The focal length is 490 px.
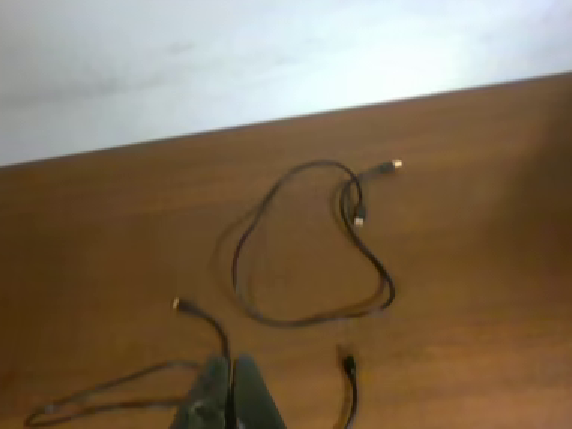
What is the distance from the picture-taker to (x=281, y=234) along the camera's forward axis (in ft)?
2.296

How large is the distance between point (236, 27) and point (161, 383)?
1.588 ft

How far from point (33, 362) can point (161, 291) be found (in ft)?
0.607

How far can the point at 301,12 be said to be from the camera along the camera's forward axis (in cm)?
67.7

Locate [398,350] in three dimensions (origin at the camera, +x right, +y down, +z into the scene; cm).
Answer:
(13.3, 16.2, 59.8)

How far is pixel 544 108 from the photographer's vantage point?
0.818 m

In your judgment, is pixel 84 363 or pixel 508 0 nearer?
pixel 84 363

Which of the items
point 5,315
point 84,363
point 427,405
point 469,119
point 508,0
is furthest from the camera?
point 469,119

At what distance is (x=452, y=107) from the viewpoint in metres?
0.830

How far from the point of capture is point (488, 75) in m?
0.837

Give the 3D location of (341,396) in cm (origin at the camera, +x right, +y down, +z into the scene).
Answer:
(6.2, 20.9, 57.0)

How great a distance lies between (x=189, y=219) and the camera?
72.2 centimetres

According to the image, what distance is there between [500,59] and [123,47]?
0.590 metres

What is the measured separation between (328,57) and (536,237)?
0.387m

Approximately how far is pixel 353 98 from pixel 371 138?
80mm

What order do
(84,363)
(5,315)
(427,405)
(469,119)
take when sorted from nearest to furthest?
1. (427,405)
2. (84,363)
3. (5,315)
4. (469,119)

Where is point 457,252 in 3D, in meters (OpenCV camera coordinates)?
(0.226, 0.051, 0.673)

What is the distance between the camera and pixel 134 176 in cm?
77.6

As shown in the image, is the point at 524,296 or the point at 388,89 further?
the point at 388,89

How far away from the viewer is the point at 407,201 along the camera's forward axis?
72.4 cm

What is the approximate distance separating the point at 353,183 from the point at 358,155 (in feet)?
0.193

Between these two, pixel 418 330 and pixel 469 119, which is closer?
pixel 418 330

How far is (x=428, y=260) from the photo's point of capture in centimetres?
66.7
